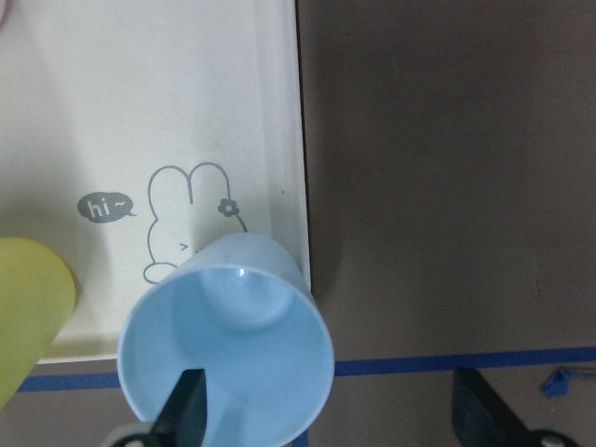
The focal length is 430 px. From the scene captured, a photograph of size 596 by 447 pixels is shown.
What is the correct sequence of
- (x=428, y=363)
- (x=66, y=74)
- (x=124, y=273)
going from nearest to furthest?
(x=66, y=74) → (x=124, y=273) → (x=428, y=363)

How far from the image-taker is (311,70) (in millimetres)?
211

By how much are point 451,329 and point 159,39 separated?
21.7cm

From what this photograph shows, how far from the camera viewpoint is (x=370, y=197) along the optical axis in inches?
8.94

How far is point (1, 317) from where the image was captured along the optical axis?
162 mm

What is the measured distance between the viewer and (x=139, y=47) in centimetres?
20.5

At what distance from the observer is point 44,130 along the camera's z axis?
212 millimetres

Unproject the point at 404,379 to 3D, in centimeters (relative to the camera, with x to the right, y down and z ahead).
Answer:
(6.1, 9.1, 25.4)

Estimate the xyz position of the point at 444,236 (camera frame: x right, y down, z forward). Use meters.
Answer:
(0.078, 0.006, 0.233)

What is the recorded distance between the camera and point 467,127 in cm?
22.0

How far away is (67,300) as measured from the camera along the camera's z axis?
218 millimetres

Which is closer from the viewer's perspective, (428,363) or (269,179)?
(269,179)

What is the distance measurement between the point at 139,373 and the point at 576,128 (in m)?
0.236

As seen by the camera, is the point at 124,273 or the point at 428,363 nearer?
the point at 124,273

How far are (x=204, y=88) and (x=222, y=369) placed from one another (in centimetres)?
13.5

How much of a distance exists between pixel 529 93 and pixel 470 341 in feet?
0.454

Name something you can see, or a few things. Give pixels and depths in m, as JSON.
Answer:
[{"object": "light blue cup", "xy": [227, 345], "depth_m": 0.220}]

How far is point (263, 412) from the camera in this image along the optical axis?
0.177m
